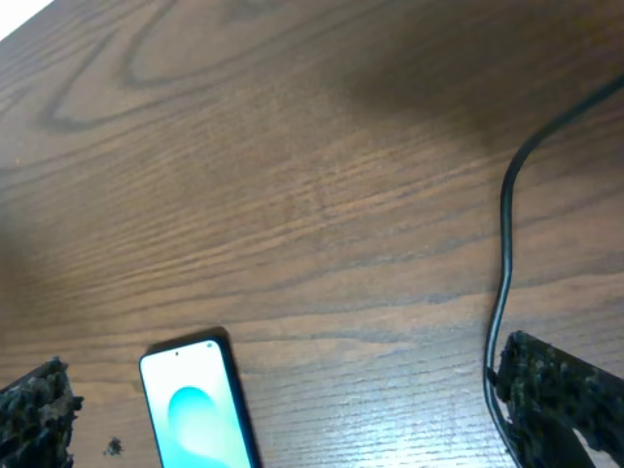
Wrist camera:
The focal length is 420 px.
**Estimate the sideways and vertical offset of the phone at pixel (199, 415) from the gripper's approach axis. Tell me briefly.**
You'd move 4.8 cm to the left and 16.0 cm down.

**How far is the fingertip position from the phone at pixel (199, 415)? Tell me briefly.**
It's 21.5 cm.

